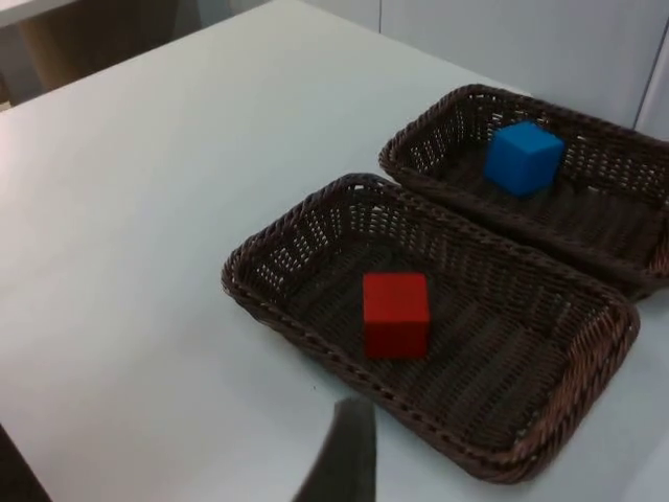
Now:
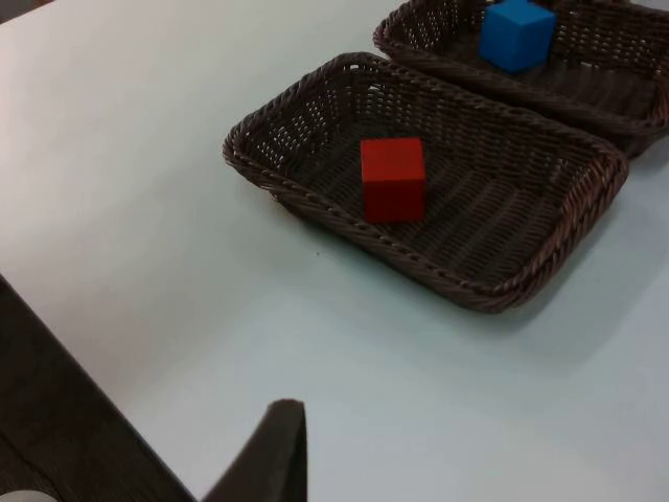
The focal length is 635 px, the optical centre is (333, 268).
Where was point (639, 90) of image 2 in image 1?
[647, 221]
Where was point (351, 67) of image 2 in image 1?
[356, 187]
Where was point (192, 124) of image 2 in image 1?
[192, 233]
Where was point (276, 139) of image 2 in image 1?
[277, 261]
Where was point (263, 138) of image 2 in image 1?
[264, 261]
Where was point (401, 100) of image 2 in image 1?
[406, 224]
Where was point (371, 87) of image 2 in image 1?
[375, 208]
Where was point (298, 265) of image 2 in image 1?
[293, 400]
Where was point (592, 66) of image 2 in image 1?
[599, 191]
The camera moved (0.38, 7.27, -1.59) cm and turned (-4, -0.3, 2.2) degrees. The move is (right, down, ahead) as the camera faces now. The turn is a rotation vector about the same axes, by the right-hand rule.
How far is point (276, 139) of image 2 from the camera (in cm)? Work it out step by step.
Same point in image 1: (277, 261)
Lens distortion: small
Without the rotation = (277, 261) rotated by (4, 0.3, -2.2) degrees = (279, 219)
Parallax in y = 219 - 139 = 80 px
Pixels from centre = 219 - 268 = -49 px
Depth = (focal length · move down - pixels from centre · move ahead) / parallax = (635 · 7.27 - (-49) · (-1.59)) / 80 = (4616.45 - 77.91) / 80 = 4538.54 / 80 = 56.7 cm
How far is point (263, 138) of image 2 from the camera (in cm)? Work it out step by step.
Same point in image 1: (264, 261)
Lens distortion: small
Without the rotation = (264, 261) rotated by (4, 0.3, -2.2) degrees = (266, 219)
Parallax in y = 219 - 138 = 81 px
Pixels from centre = 219 - 268 = -49 px
Depth = (focal length · move down - pixels from centre · move ahead) / parallax = (635 · 7.27 - (-49) · (-1.59)) / 81 = (4616.45 - 77.91) / 81 = 4538.54 / 81 = 56.0 cm
